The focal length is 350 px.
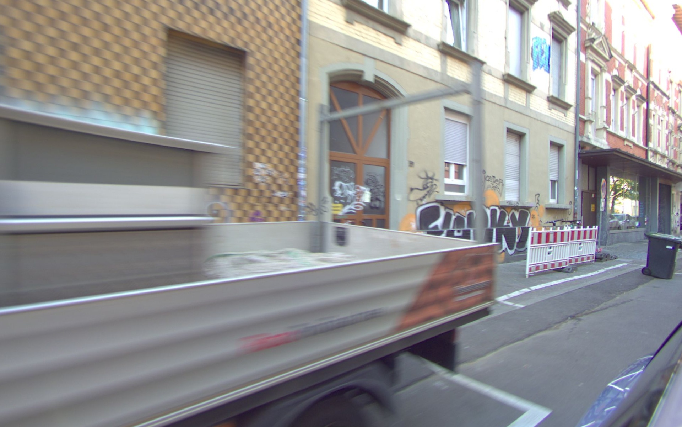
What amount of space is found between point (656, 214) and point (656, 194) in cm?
105

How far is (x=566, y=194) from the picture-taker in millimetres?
12658

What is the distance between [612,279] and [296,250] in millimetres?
7833

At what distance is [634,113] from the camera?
17.7m

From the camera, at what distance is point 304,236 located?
3904 mm

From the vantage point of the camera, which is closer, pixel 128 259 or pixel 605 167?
pixel 128 259

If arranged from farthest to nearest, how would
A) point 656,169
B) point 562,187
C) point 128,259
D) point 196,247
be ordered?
point 656,169 → point 562,187 → point 196,247 → point 128,259

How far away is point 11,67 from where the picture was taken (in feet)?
7.15

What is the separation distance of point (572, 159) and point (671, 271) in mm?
5250

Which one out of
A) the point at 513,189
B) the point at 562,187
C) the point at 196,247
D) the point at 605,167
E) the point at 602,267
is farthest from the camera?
the point at 605,167

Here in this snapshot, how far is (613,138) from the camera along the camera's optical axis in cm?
1570

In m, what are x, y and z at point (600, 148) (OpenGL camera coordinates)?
(9.44, 2.09, -12.62)

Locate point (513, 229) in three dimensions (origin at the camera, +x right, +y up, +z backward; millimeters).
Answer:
(4940, -547, -9868)

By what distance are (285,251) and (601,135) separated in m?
16.2

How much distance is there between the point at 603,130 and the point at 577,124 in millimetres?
2939

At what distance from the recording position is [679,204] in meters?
23.7

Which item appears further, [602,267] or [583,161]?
[583,161]

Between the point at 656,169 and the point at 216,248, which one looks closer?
the point at 216,248

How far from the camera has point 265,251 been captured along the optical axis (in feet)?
11.8

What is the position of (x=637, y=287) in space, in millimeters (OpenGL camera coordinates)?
(6306, -1572, -7400)

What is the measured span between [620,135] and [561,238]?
11387 millimetres

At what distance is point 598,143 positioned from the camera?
556 inches

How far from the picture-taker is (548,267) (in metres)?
8.22
